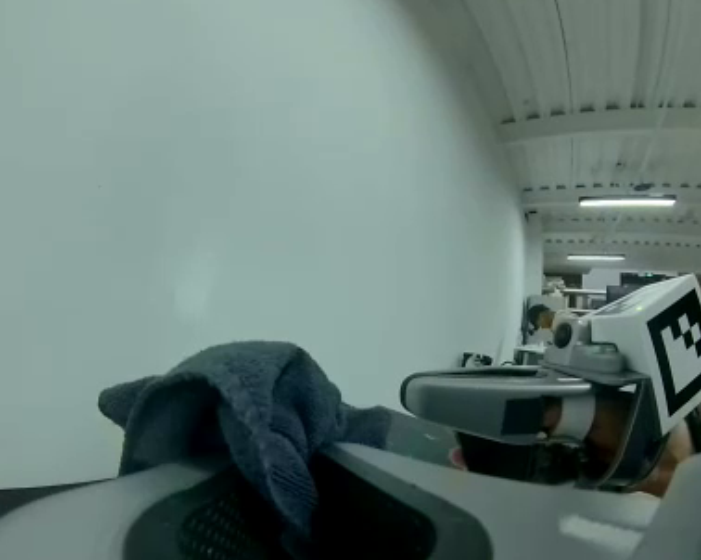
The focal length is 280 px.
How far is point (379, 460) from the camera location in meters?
0.08

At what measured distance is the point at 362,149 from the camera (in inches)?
26.60

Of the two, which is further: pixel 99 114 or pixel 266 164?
pixel 266 164

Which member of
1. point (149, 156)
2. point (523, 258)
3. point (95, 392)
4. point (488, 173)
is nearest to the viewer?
point (95, 392)

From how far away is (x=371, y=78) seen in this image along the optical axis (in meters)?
0.74

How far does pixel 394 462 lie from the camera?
3.04 inches

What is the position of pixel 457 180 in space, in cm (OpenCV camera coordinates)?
(49.3, -45.4, 126.5)

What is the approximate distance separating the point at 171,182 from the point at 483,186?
1.79 meters

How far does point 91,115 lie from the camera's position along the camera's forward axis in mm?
228

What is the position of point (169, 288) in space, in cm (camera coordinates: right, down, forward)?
(-23.1, 0.7, 31.2)

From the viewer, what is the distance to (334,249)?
1.894 ft

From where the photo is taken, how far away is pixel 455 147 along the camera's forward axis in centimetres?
129.2

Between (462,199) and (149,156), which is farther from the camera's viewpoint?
(462,199)

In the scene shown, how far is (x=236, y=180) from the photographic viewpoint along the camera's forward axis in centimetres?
40.0

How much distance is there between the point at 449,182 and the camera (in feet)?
3.86

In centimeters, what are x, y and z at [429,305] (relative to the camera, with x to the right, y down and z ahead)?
(27.0, 8.3, 96.2)

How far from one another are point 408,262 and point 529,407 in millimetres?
732

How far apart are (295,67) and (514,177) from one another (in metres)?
3.24

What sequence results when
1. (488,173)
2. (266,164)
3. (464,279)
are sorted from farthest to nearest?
(488,173) > (464,279) > (266,164)

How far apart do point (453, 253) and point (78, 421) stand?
1248mm

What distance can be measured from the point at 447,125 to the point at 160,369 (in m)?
1.45

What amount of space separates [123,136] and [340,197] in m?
0.42

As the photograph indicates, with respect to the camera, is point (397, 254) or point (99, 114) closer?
point (99, 114)
